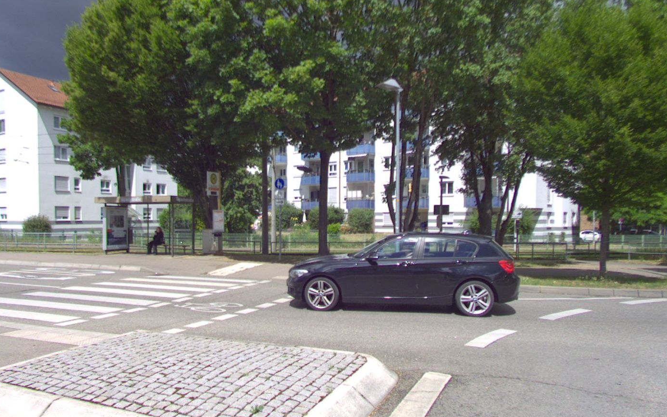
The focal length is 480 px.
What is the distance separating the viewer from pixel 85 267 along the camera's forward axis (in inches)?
647

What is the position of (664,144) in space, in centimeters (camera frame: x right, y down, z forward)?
(714, -132, 1124)

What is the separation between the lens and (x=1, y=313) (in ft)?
25.5

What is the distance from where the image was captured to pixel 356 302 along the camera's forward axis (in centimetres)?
866

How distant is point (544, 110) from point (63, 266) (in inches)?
661

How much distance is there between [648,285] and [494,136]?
23.8 ft

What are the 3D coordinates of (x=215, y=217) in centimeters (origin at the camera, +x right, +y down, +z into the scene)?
(-489, 34, 1942)

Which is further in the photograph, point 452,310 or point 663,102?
point 663,102

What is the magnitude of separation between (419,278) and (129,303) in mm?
5669

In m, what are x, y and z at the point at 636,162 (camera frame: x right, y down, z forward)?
(6.75, -0.98, 11.53)

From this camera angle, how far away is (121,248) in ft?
69.1

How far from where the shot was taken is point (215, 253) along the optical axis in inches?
772

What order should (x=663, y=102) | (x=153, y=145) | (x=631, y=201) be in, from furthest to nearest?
(x=153, y=145) → (x=631, y=201) → (x=663, y=102)

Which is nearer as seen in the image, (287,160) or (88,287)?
(88,287)

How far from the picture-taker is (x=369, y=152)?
48.4 meters

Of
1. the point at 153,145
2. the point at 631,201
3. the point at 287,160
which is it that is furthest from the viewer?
the point at 287,160

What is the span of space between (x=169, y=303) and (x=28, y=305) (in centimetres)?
274

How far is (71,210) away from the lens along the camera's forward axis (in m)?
42.9

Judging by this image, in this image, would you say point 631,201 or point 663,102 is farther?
point 631,201

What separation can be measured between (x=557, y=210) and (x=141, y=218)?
134ft

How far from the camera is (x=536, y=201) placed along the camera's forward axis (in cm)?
4012

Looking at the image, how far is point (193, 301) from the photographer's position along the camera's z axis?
946 cm

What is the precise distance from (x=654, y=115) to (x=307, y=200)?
139 ft
